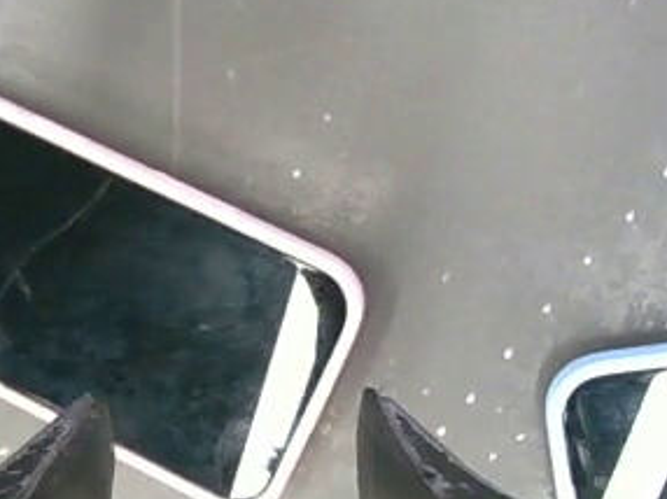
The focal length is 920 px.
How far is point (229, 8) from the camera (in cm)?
23.8
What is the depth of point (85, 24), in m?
0.247
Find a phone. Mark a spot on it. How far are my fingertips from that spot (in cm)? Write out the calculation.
Where the fingertips would meet: at (235, 416), depth: about 14.9 cm
Phone: at (54, 271), depth: about 24.9 cm
Ahead = object depth - fingertip depth = 24.9 - 14.9 = 10.0 cm
Right of the fingertips: about -5.2 cm
Down from the fingertips: about -2.6 cm
Total distance = sqrt(ahead^2 + right^2 + down^2) = sqrt(10.0^2 + (-5.2)^2 + (-2.6)^2) = 11.6 cm
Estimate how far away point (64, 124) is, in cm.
25.3
